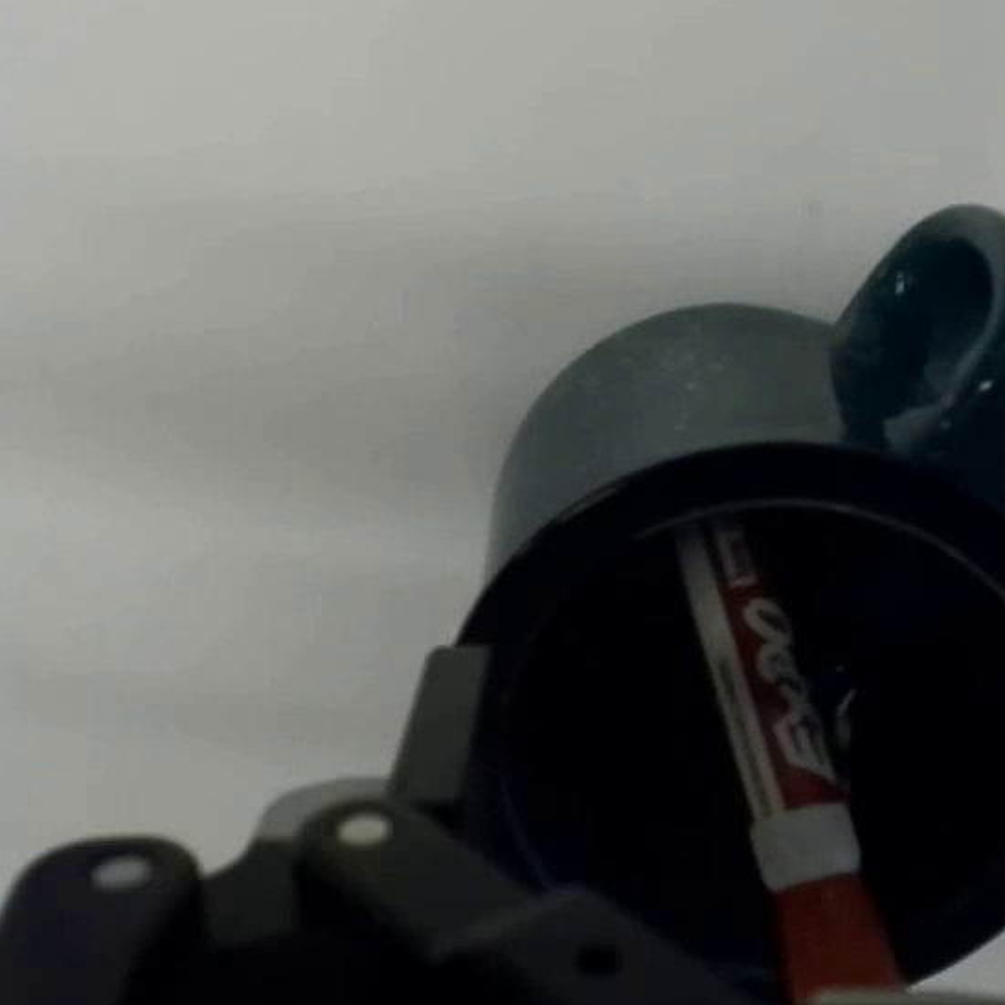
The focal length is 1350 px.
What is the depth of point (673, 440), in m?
0.19
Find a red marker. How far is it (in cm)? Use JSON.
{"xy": [801, 833], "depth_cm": 21.7}
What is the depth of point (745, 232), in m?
0.26
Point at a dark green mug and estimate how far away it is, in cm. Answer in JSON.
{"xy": [884, 434], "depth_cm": 20.4}
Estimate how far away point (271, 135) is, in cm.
25.3
